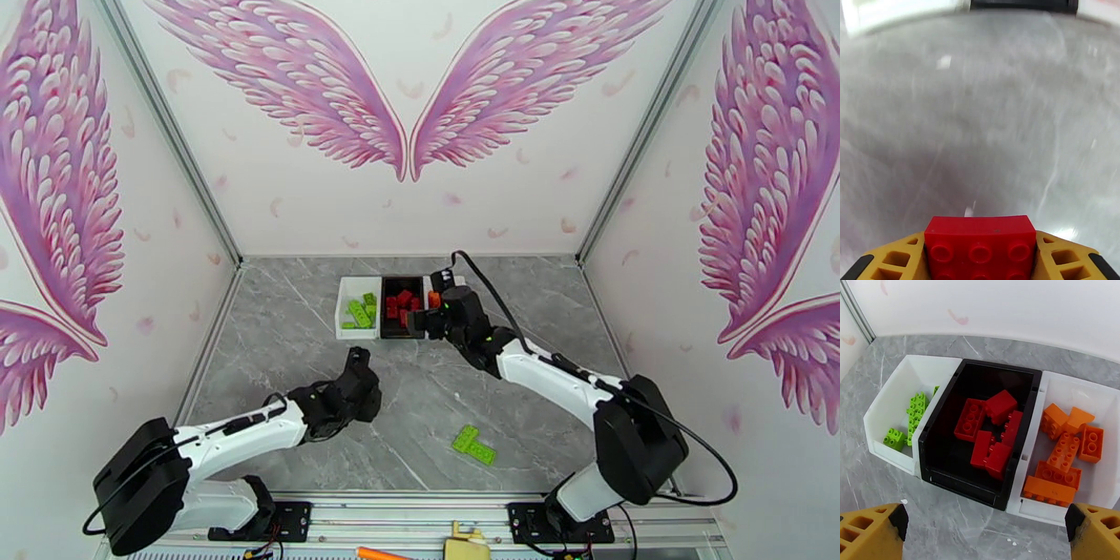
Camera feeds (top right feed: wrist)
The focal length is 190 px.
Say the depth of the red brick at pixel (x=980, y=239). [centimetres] 6.6 centimetres
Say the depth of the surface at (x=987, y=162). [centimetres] 14.8 centimetres
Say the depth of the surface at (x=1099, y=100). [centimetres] 16.9 centimetres
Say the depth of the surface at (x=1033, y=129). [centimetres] 15.6 centimetres
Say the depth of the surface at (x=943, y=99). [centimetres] 15.3 centimetres
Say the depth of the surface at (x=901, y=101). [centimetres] 15.0 centimetres
